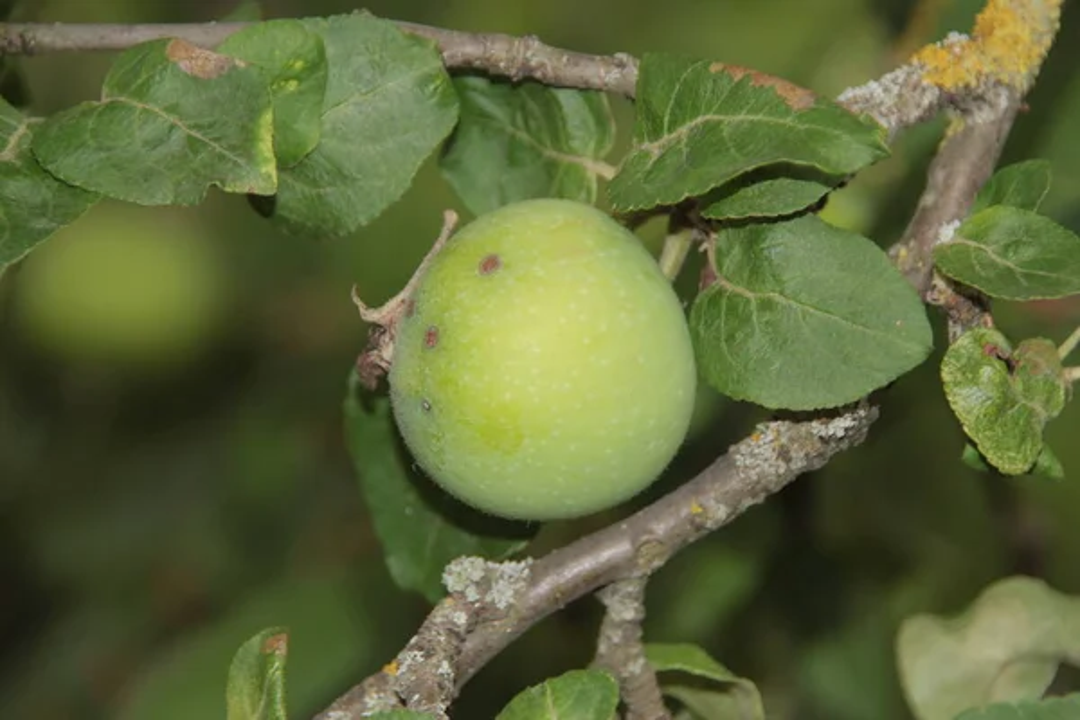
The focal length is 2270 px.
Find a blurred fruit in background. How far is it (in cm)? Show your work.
Pixel: (123, 290)
Edge pixels: (15, 297), (227, 283)
Size in pixels = √((227 − 15)² + (297 − 283)²) = 212 px
Actual size ≈ 5.9 cm
Distance from the camera = focal length × actual size / size in pixels = 2270 × 5.9 / 212 = 63.2 cm
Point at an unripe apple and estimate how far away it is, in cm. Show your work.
Pixel: (544, 362)
Edge pixels: (537, 517), (551, 200)
Size in pixels = √((551 − 537)² + (517 − 200)²) = 317 px
Actual size ≈ 4.9 cm
Distance from the camera = focal length × actual size / size in pixels = 2270 × 4.9 / 317 = 35.1 cm
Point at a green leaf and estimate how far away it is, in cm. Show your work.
Pixel: (728, 130)
Edge pixels: (634, 134), (879, 126)
Size in pixels = √((879 − 634)² + (134 − 126)²) = 245 px
Actual size ≈ 3.7 cm
Distance from the camera = focal length × actual size / size in pixels = 2270 × 3.7 / 245 = 34.3 cm
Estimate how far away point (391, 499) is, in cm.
41.2
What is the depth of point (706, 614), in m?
0.519
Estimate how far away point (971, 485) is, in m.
0.518
